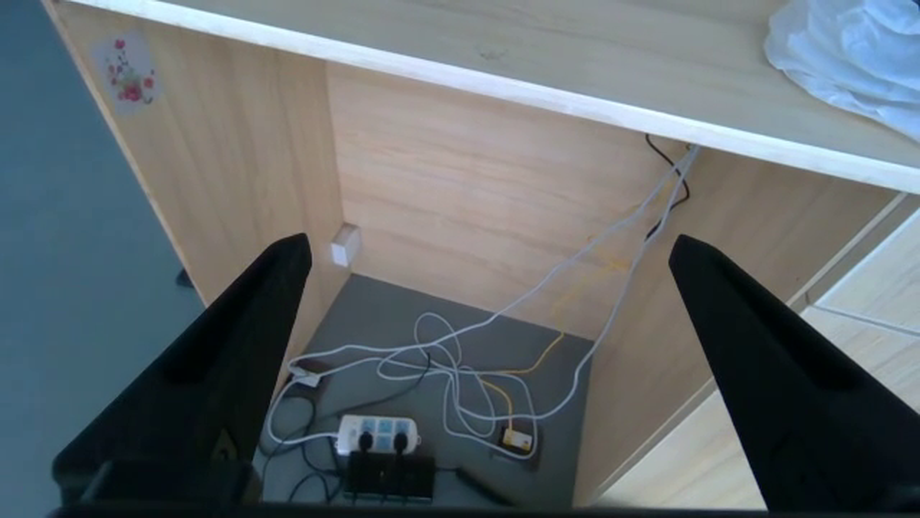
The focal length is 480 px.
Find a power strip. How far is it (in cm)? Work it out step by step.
Position in the image: (377, 430)
Opposite edges: (335, 438), (417, 431)
Apparent span = √((417 − 335)² + (438 − 431)²) = 82 px
Real span ≈ 17.7 cm
Distance from the camera = focal length × real span ÷ apparent span = 480 × 17.7 ÷ 82 = 103.6 cm
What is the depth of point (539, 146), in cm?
89.4
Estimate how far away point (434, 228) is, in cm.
112.1
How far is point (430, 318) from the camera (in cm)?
125.5
